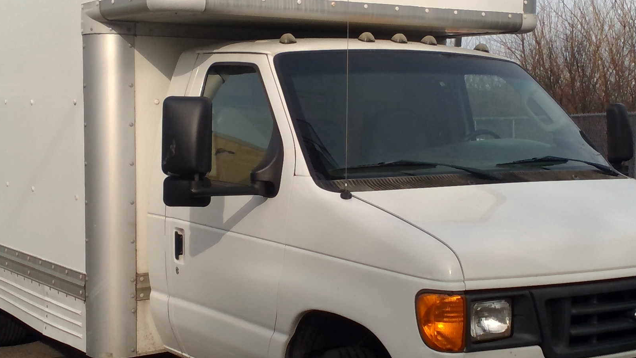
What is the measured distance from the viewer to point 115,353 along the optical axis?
17.4 ft

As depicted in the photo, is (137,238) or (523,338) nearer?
(523,338)

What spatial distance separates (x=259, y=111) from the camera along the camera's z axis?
4.70 m

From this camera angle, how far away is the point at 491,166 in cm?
454

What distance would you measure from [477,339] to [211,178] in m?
1.85

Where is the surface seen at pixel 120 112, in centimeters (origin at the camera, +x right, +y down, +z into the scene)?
(-104, -35, 522)

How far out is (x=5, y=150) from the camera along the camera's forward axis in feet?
20.9

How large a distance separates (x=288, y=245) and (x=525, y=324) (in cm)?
115

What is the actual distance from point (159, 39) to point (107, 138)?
0.61 metres

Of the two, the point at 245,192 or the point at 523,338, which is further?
the point at 245,192

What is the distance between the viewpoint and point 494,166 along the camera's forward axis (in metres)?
4.54

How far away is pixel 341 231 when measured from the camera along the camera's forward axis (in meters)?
3.99

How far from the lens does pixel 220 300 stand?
15.7 ft

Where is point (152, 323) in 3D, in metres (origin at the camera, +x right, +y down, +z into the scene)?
(-0.90, 0.78, 5.37)

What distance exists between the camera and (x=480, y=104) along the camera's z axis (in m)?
5.22

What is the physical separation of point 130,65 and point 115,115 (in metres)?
0.28

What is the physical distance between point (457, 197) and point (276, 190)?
84 cm

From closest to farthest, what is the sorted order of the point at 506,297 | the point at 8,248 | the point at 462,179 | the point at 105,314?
the point at 506,297 < the point at 462,179 < the point at 105,314 < the point at 8,248

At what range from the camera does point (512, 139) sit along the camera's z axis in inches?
195

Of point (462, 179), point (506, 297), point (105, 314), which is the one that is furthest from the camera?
point (105, 314)

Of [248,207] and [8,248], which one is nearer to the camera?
[248,207]

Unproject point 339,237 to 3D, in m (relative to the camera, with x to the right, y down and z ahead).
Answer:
(0.09, 0.24, 4.00)

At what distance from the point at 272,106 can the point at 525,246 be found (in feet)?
4.85
